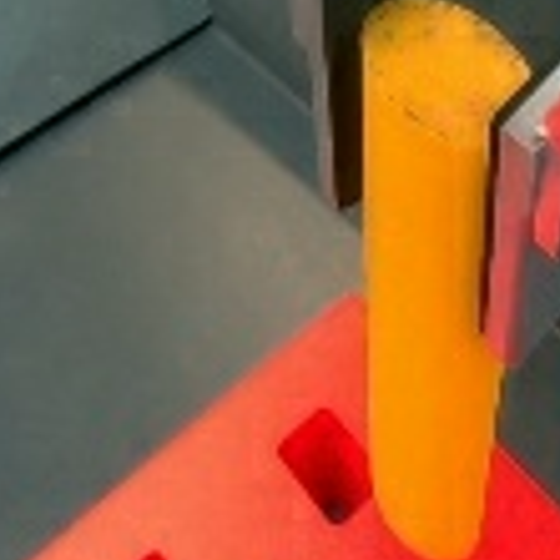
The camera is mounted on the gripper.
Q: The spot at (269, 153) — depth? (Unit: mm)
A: The spot at (269, 153) sits about 463 millimetres away.
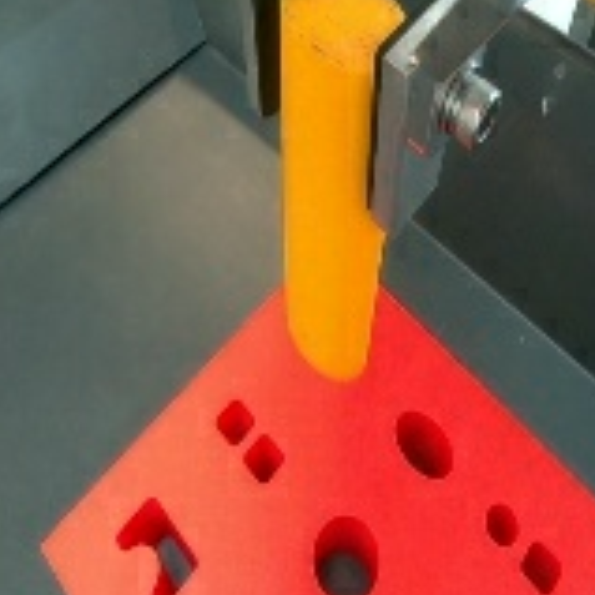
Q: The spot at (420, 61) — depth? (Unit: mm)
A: The spot at (420, 61) sits about 109 millimetres away.
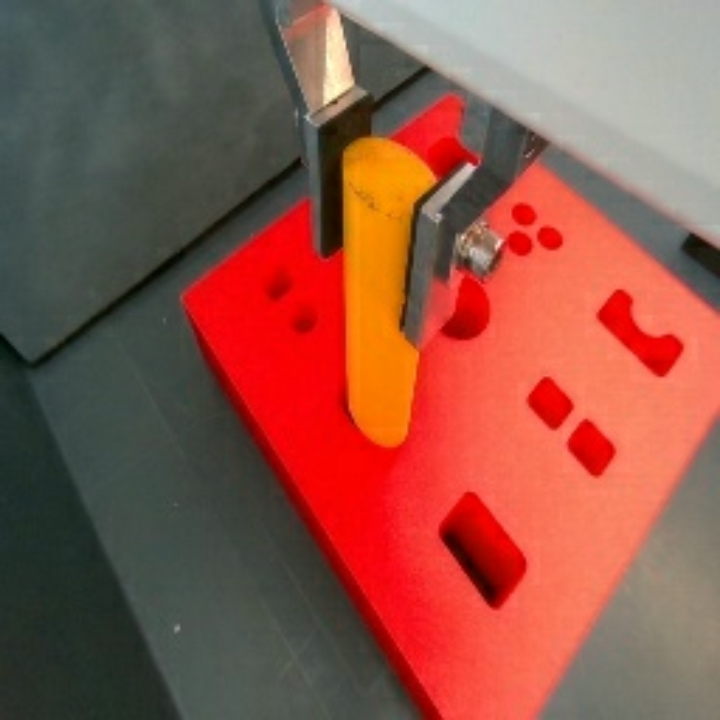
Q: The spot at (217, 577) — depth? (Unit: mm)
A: The spot at (217, 577) sits about 239 millimetres away.
